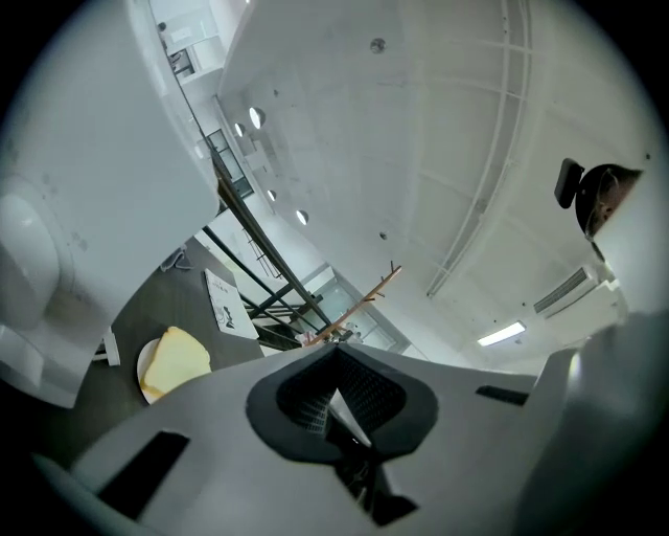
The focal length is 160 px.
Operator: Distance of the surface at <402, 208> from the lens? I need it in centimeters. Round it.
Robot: Approx. 305 centimeters
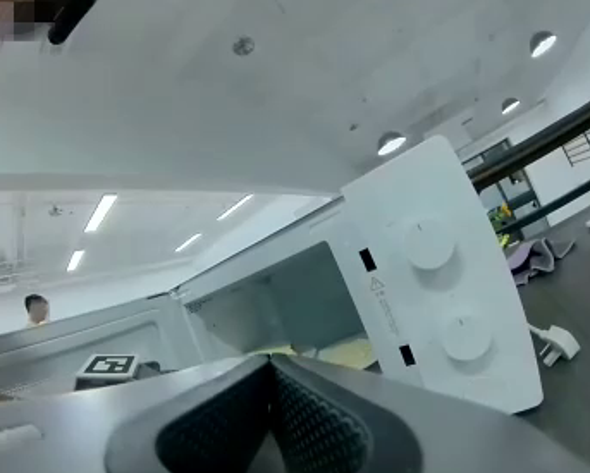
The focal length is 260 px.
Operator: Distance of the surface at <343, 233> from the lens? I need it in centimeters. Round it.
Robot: Approx. 26 centimeters
